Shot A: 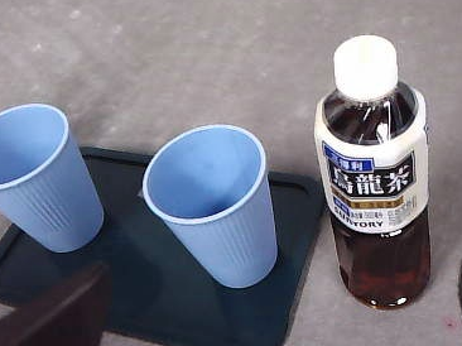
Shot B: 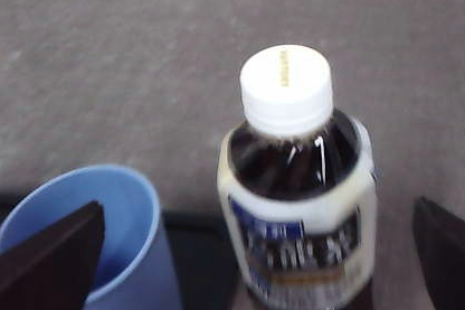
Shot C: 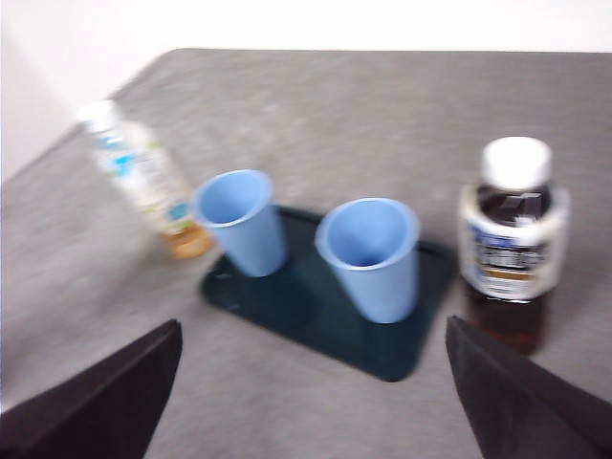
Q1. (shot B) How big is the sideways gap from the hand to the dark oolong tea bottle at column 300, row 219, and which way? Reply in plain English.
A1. To line the gripper up with the dark oolong tea bottle at column 300, row 219, it needs to move 1.3 centimetres right.

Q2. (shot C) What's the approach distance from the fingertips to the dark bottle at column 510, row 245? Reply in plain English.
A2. Along where the gripper points, the separation between its tips and the dark bottle at column 510, row 245 is 14.3 centimetres.

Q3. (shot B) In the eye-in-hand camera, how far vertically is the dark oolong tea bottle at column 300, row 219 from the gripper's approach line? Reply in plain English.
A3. Viewed through the wrist-mounted camera, the dark oolong tea bottle at column 300, row 219 is displaced vertically from the gripper's boresight by 3.0 centimetres down.

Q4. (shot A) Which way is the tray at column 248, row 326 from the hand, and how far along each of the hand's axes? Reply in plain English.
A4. The TCP reaches the tray at column 248, row 326 after a tool-frame translation of 2.6 centimetres left, 19.7 centimetres down and 22.6 centimetres forward.

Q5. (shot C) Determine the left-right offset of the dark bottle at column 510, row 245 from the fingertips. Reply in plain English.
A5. I need to move sideways to line up with the dark bottle at column 510, row 245, and the move is 12.2 centimetres right.

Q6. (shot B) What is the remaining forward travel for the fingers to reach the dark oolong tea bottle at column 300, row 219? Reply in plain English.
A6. The gripper's remaining advance to be level with the dark oolong tea bottle at column 300, row 219 is 4.1 centimetres.

